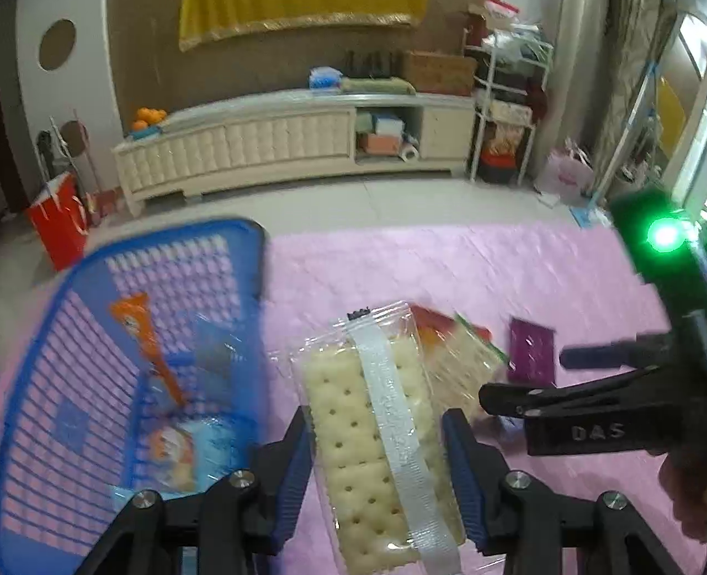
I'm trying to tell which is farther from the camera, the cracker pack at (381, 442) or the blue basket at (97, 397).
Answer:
The blue basket.
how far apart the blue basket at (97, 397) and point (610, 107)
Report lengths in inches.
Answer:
82.9 in.
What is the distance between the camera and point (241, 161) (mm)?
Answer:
1362 mm.
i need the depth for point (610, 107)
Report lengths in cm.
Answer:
119.7 cm.
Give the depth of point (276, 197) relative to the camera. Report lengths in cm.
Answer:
140.4 cm.
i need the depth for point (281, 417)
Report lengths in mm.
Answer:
248 mm.
